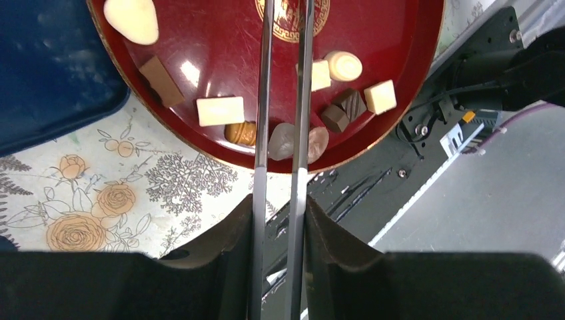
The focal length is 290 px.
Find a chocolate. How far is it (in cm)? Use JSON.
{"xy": [348, 100], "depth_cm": 27.0}
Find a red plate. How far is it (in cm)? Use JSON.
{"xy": [206, 48], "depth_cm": 22.7}
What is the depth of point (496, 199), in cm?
43.5
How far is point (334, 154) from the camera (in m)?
0.28
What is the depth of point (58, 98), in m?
0.20
